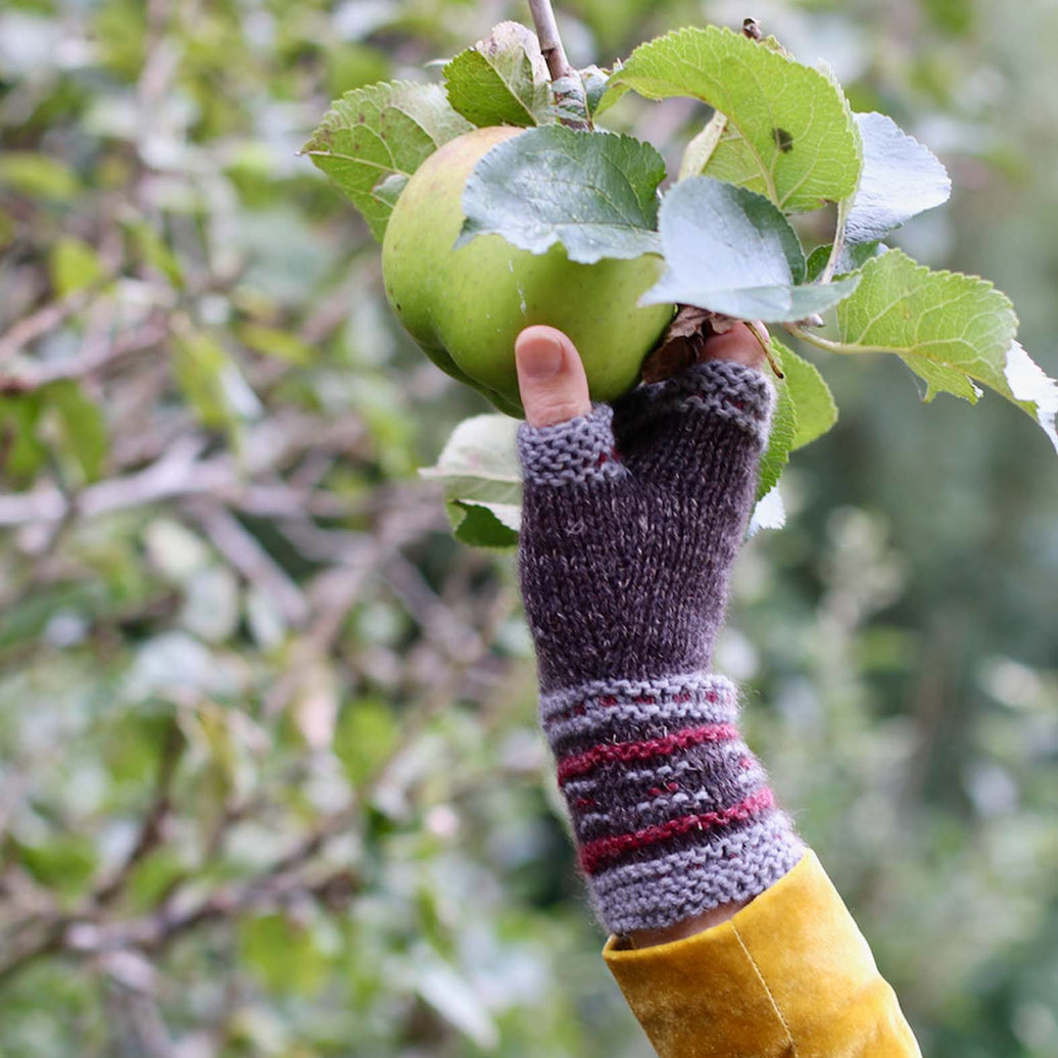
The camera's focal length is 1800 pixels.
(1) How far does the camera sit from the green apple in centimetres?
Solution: 57.1 cm.
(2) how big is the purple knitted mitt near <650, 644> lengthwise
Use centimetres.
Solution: 17.4 cm.
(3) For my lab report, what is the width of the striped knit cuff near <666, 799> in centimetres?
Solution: 6.4 cm.
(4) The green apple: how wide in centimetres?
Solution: 9.3 cm.
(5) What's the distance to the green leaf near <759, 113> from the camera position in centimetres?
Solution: 55.2 cm.
